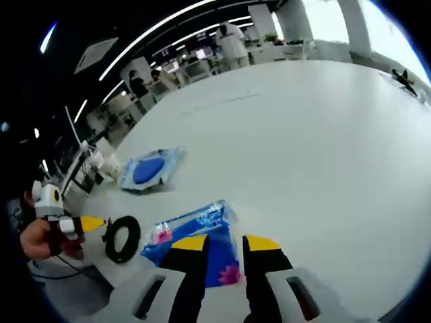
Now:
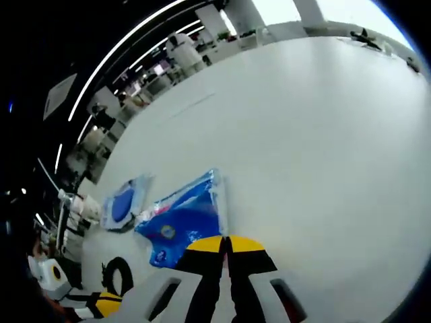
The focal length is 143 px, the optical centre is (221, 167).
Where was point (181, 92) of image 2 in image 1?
[222, 83]
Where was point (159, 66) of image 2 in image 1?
[201, 50]
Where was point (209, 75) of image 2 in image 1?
[253, 74]
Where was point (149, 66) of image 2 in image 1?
[191, 48]
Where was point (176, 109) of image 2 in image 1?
[217, 97]
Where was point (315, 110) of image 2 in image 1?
[341, 135]
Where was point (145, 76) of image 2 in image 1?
[184, 56]
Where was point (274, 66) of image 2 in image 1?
[315, 84]
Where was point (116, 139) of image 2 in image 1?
[144, 110]
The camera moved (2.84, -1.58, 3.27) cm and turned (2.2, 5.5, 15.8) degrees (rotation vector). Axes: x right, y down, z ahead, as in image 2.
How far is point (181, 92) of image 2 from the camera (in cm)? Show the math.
Same point in image 1: (222, 83)
Lens distortion: too large to triangulate
Depth ~ 60.0 cm
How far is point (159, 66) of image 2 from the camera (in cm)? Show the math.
Same point in image 1: (201, 50)
Lens distortion: too large to triangulate
Depth ~ 229.0 cm
